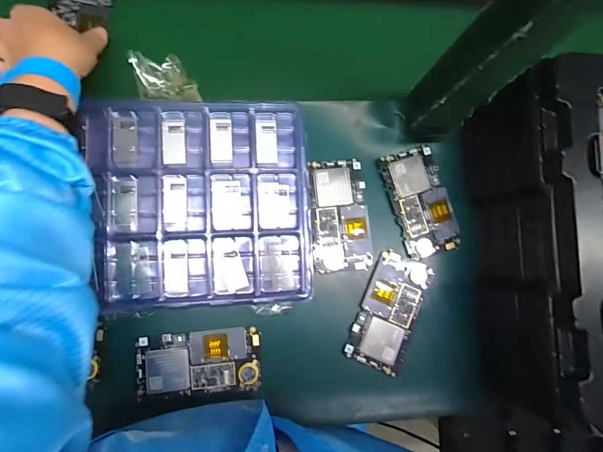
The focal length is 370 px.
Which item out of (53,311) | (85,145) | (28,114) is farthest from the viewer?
(85,145)

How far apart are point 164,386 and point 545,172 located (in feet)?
1.367

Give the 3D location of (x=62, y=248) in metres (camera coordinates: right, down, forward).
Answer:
(-0.160, 0.015, 0.240)

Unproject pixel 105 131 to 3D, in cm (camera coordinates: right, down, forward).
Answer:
(-19.3, -9.3, 35.5)

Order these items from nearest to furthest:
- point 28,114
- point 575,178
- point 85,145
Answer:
1. point 28,114
2. point 575,178
3. point 85,145

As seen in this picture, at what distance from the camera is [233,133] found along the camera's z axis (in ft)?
1.242

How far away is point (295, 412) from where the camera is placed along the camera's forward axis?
1.266ft

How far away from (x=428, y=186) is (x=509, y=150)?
0.288 feet

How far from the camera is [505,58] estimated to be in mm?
275

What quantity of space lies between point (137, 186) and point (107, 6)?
22.5 centimetres

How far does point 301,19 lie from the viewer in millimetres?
601

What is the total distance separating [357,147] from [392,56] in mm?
219

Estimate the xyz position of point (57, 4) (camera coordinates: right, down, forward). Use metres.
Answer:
(-0.275, -0.250, 0.406)

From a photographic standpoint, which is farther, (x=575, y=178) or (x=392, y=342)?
(x=392, y=342)

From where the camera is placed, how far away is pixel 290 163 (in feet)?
1.285

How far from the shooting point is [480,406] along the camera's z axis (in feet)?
1.353

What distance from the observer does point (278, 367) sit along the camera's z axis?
38.9cm

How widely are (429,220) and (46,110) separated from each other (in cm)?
38.3

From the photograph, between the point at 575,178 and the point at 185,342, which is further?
the point at 185,342

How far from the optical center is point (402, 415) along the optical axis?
0.401m

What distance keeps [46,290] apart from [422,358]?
1.192ft

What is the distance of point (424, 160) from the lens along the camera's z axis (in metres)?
0.432

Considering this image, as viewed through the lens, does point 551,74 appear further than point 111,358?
No
